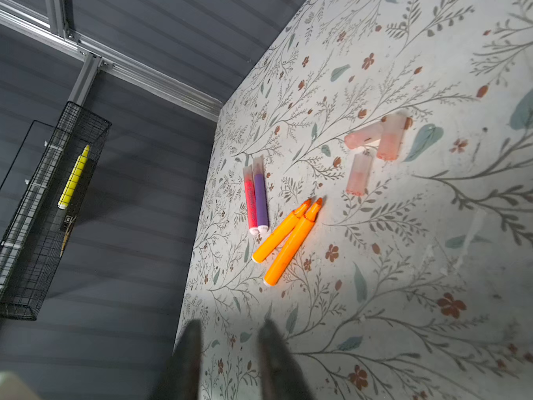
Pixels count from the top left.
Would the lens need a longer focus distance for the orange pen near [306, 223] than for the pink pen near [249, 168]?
no
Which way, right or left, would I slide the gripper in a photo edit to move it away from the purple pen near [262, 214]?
left
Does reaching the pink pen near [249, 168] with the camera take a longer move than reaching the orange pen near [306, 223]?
yes
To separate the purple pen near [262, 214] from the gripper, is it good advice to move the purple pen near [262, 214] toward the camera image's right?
yes
